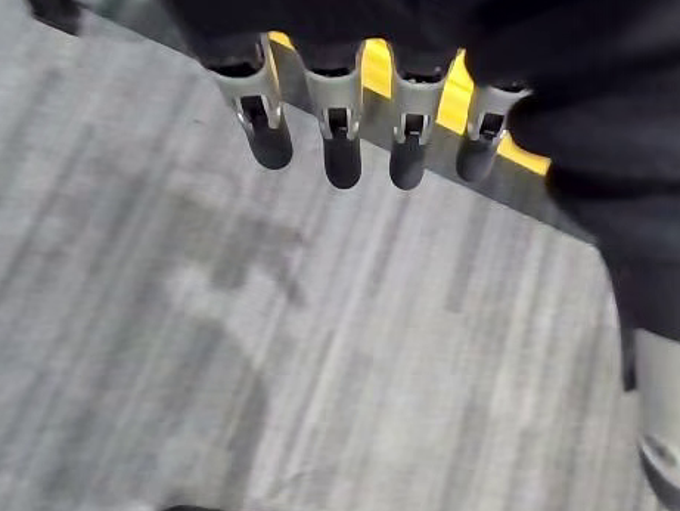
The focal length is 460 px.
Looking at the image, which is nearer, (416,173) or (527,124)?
(527,124)

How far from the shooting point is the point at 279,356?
0.575 m

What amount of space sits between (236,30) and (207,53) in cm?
2.3

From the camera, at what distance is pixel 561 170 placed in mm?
65

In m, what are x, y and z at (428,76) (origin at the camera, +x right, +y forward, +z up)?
(0.027, 0.139, 0.053)

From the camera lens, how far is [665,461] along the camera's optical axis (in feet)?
0.250

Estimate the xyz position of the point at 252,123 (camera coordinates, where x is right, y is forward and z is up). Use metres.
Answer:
(-0.028, 0.160, 0.043)

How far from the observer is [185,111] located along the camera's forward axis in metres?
0.618

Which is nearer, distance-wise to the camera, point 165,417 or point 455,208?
point 165,417

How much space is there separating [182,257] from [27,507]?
28.9 centimetres

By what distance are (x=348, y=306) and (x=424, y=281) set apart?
0.393ft

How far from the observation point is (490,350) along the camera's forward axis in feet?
2.155

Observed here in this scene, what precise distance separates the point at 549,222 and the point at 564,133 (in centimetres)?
76.7

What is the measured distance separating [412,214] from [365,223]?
7.7 cm

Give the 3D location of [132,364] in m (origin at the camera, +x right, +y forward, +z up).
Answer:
(-0.228, 0.531, -0.121)

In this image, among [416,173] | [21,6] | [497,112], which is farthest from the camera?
[21,6]

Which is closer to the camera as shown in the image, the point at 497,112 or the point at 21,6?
the point at 497,112

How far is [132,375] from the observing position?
52.8 cm

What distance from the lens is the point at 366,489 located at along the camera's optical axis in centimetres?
56.4

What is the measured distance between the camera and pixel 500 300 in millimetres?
684

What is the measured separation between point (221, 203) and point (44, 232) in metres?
0.188

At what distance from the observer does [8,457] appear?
477mm

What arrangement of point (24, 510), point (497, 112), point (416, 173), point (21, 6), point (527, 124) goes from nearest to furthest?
point (527, 124)
point (497, 112)
point (416, 173)
point (24, 510)
point (21, 6)
